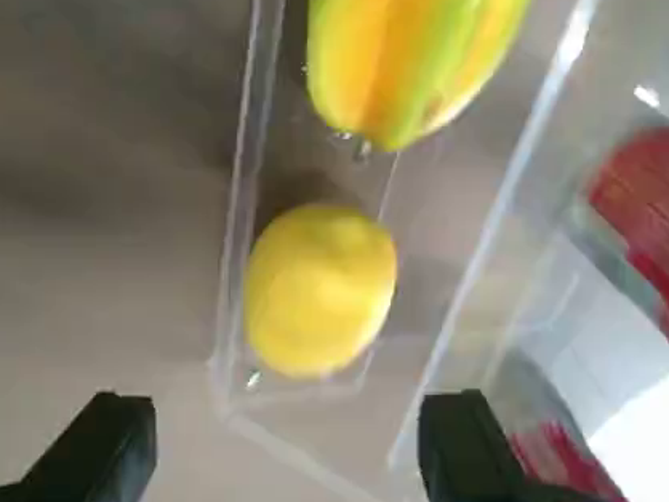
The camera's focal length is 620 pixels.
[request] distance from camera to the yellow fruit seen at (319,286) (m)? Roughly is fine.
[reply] That's 0.25 meters.
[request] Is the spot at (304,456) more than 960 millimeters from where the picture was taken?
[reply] No.
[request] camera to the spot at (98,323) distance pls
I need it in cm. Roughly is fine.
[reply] I'd estimate 29 centimeters.
